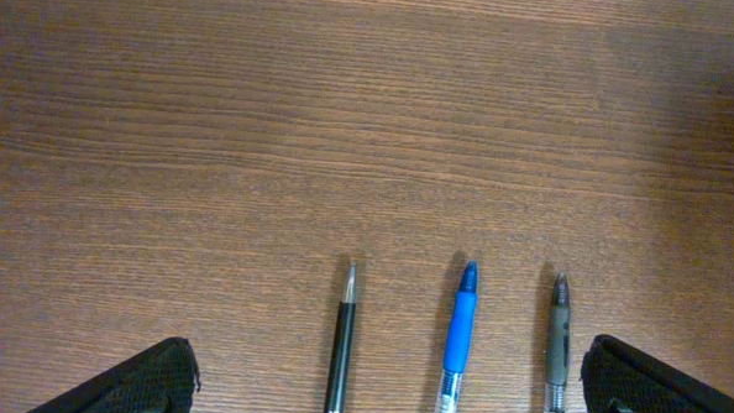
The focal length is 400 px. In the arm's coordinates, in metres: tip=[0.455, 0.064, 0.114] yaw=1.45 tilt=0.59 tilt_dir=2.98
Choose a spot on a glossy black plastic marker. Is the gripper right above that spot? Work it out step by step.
Glossy black plastic marker: pixel (344, 324)
Spot straight below the gripper: (387, 308)
Offset right in the picture ≈ -0.022 m
Offset up in the picture ≈ -0.008 m
Picture right, in the arm's axes = (cos(yaw), sin(yaw)) = (cos(1.45), sin(1.45)) = (0.121, 0.993)
Picture up, in the arm's axes = (-sin(yaw), cos(yaw)) = (-0.993, 0.121)
Move = offset right × picture right + offset up × picture up = -0.022 × (0.121, 0.993) + (-0.008) × (-0.993, 0.121) = (0.005, -0.023) m
Target = tip + move = (0.455, 0.064) + (0.005, -0.023) = (0.460, 0.041) m
Distance to move = √(0.005² + (-0.023)²) = 0.024 m
Lined up (within 0.02 m)? 0.024 ≥ 0.02, so no
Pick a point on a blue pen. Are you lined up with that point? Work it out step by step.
Blue pen: pixel (460, 333)
Spot straight below the gripper: (387, 308)
Offset right in the picture ≈ 0.038 m
Offset up in the picture ≈ -0.012 m
Picture right, in the arm's axes = (cos(yaw), sin(yaw)) = (cos(1.45), sin(1.45)) = (0.121, 0.993)
Picture up, in the arm's axes = (-sin(yaw), cos(yaw)) = (-0.993, 0.121)
Move = offset right × picture right + offset up × picture up = 0.038 × (0.121, 0.993) + (-0.012) × (-0.993, 0.121) = (0.017, 0.036) m
Target = tip + move = (0.455, 0.064) + (0.017, 0.036) = (0.472, 0.100) m
Distance to move = √(0.017² + 0.036²) = 0.040 m
Lined up (within 0.02 m)? 0.040 ≥ 0.02, so no
